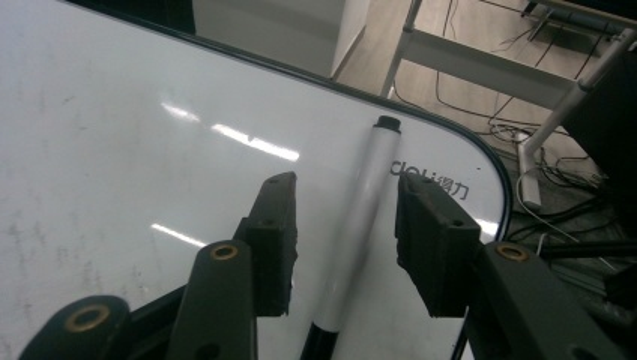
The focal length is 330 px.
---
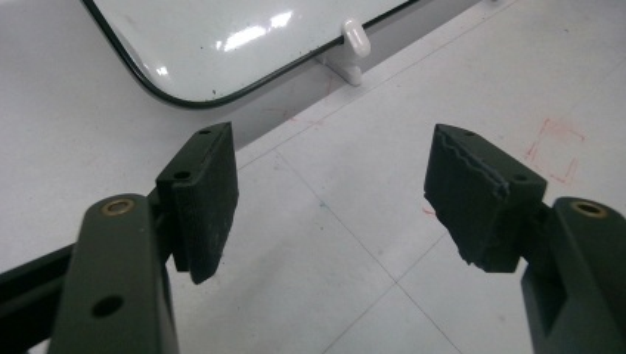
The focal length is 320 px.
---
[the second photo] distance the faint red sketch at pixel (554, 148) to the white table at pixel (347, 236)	0.143 meters
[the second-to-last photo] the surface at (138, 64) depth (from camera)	0.132 meters
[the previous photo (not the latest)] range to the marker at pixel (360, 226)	0.116 meters
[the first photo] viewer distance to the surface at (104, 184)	0.130 meters
